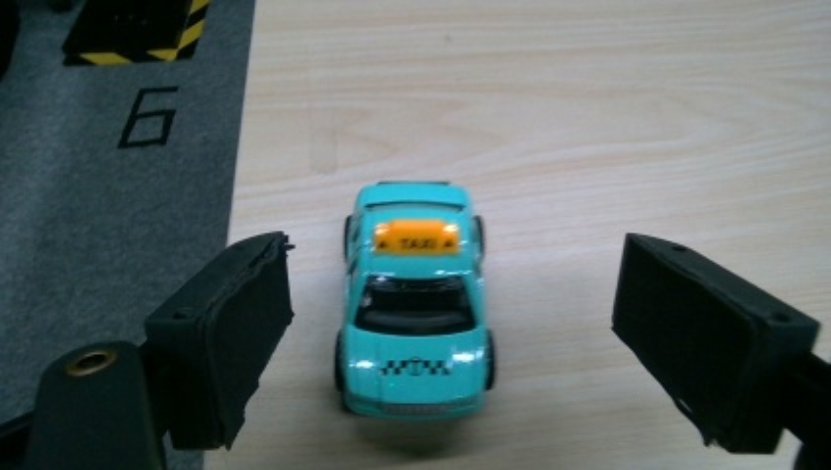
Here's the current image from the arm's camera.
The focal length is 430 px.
How wide should I open the fingers to get around the turquoise toy taxi, in inches? Answer in a sentence. To grasp the turquoise toy taxi, the gripper must open about 1.3 inches.
What size is the turquoise toy taxi along its longest edge, in inches? Answer in a sentence. The estimate for the length of the turquoise toy taxi is 2.4 inches.
What's the distance from my viewpoint to the turquoise toy taxi, in inches? Answer in a sentence. From the lens, the turquoise toy taxi is about 4.0 inches away.
